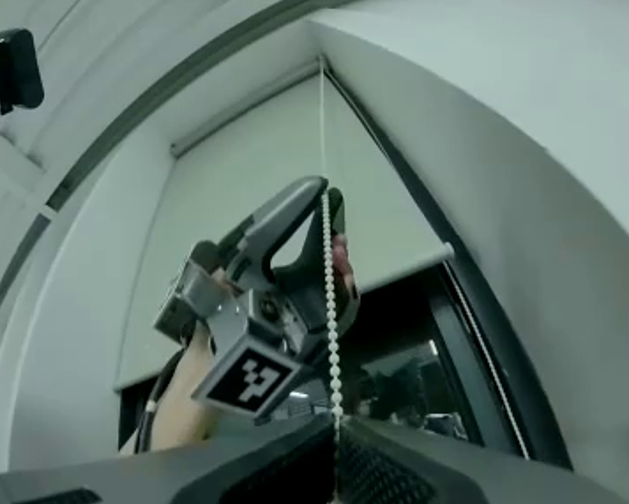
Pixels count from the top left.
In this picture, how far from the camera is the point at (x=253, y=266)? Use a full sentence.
In this image, the depth of the point at (x=253, y=266) is roughly 231 millimetres.
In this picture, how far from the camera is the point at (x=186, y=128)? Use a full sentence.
In this image, the depth of the point at (x=186, y=128) is roughly 1121 millimetres.
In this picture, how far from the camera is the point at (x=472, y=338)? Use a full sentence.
In this image, the depth of the point at (x=472, y=338) is roughly 298 millimetres.
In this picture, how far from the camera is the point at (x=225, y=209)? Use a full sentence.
In this image, the depth of the point at (x=225, y=209) is roughly 671 millimetres.
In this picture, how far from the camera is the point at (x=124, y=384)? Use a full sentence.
In this image, the depth of the point at (x=124, y=384) is roughly 522 millimetres.
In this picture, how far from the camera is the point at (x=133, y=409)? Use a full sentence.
In this image, the depth of the point at (x=133, y=409) is roughly 518 millimetres.
